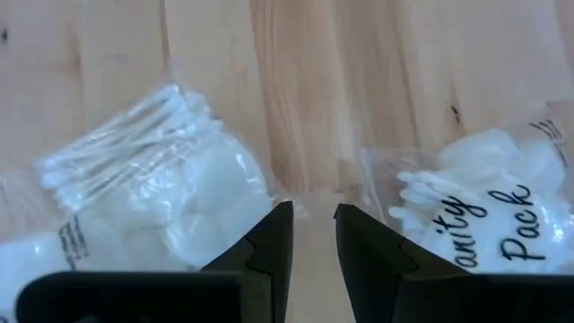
(1) What is the lateral distance, with direction, from the gripper tips to the white plastic-wrapped packet @ (475, 200)? Use a full sentence.
Solution: The lateral move that lines the hand up with the white plastic-wrapped packet @ (475, 200) is 6.7 centimetres right.
(2) Tool tip moves 2.7 centimetres along its heading. Still short of the white plastic-wrapped packet @ (475, 200) afterwards?
Solution: no
